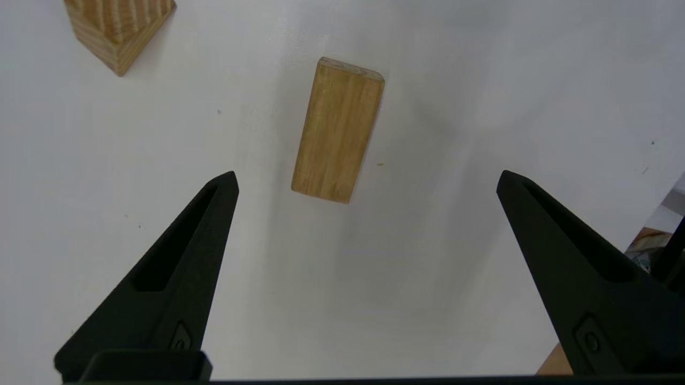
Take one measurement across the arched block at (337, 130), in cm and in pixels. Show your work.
Actual size: about 3.0 cm
Edge pixels: (304, 123), (370, 138)
Apparent size = sqrt((370 - 304)^2 + (138 - 123)^2) = 68 px
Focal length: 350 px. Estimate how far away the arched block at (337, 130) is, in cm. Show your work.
Depth = focal length * actual size / apparent size = 350 * 3.0 / 68 = 15.4 cm
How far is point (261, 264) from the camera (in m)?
0.225
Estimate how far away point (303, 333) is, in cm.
25.2
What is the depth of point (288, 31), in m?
0.162
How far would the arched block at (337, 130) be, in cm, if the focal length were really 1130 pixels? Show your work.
Depth = focal length * actual size / apparent size = 1130 * 3.0 / 68 = 49.9 cm
